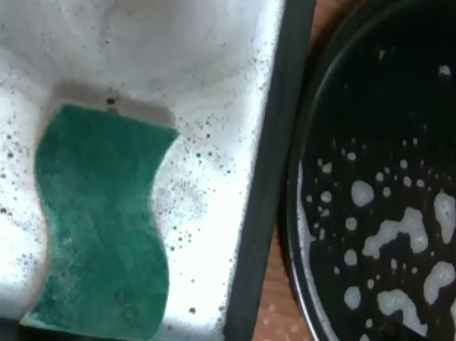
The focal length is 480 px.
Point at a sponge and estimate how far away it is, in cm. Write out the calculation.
Pixel: (99, 230)
Opposite edges: (94, 337), (110, 112)
Size in the image = √((110 - 94)² + (337 - 112)²) = 226 px
Physical size ≈ 11.3 cm
Depth = focal length · physical size / size in the image = 480 · 11.3 / 226 = 24.0 cm
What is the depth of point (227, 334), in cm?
27.0
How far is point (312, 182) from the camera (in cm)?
30.2
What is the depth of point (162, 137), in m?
0.254
